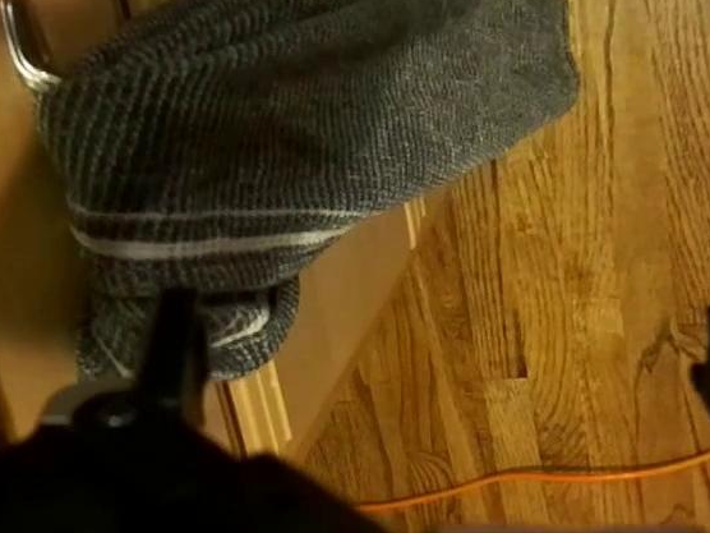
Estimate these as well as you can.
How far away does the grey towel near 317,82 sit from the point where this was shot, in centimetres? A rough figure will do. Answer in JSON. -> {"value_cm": 32}
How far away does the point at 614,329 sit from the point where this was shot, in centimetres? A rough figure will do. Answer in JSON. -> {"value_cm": 108}
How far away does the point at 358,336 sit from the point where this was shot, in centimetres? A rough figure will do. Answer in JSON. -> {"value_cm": 53}
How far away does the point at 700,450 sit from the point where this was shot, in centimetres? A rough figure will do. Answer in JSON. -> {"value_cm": 111}
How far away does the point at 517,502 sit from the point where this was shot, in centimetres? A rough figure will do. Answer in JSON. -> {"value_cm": 119}
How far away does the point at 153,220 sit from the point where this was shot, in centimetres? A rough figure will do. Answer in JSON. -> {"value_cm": 25}
